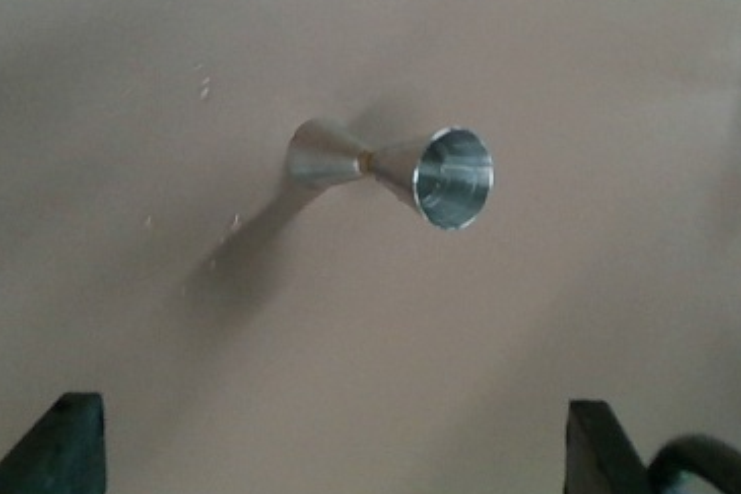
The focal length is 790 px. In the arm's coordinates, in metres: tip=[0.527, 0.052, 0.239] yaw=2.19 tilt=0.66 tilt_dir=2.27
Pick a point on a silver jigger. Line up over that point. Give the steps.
Silver jigger: at (441, 173)
Where the gripper would land: (34, 263)
Gap right in the image ≈ 0.159 m
Gap up in the image ≈ 0.037 m
Image right, in the arm's axes = (cos(yaw), sin(yaw)) = (cos(2.19), sin(2.19)) = (-0.580, 0.814)
Image up, in the arm's axes = (-sin(yaw), cos(yaw)) = (-0.814, -0.580)
Move = gap right · image right + gap up · image up = 0.159 · (-0.580, 0.814) + 0.037 · (-0.814, -0.580) = (-0.122, 0.108) m
Target = tip + move = (0.527, 0.052) + (-0.122, 0.108) = (0.405, 0.160) m
Length of the move = √((-0.122)² + 0.108²) = 0.163 m
Lined up before the move (within 0.02 m)? 0.163 ≥ 0.02, so no
